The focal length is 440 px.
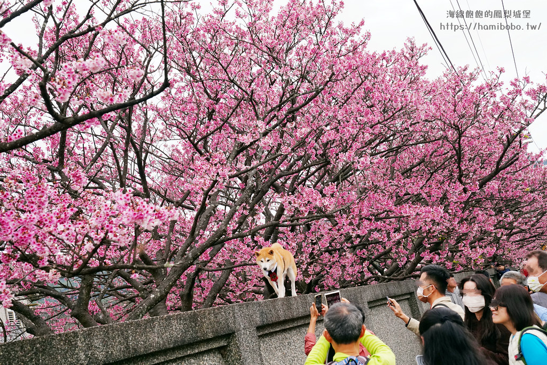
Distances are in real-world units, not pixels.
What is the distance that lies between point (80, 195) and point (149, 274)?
4.43 m

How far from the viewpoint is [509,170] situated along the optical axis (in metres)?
15.0

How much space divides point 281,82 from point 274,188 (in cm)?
247

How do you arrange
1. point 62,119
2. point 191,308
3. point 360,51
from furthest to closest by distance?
point 360,51
point 191,308
point 62,119

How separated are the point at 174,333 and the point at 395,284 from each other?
6533mm

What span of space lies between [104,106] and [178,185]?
4.52 metres

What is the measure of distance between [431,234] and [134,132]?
7.26m

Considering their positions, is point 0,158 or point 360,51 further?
point 360,51

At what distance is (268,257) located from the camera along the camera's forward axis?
5.15 metres

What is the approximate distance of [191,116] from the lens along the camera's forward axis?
948 centimetres

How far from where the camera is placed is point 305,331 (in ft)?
16.5

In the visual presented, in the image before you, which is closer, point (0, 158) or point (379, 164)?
point (0, 158)

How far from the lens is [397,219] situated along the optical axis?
10.5m

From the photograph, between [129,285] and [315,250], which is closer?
[129,285]

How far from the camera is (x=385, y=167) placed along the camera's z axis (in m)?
13.8

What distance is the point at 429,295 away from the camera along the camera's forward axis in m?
4.01

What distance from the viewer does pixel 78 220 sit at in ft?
11.5

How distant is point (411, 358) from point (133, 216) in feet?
20.5

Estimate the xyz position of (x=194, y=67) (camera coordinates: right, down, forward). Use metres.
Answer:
(-1.85, -2.68, 10.18)

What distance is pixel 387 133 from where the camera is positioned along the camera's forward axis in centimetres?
1152

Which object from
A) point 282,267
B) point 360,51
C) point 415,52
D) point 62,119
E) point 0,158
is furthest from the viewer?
point 415,52

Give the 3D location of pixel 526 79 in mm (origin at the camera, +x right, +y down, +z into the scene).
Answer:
(6841, -2788, 11789)

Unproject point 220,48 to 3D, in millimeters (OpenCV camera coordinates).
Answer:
(-1212, -3045, 9938)
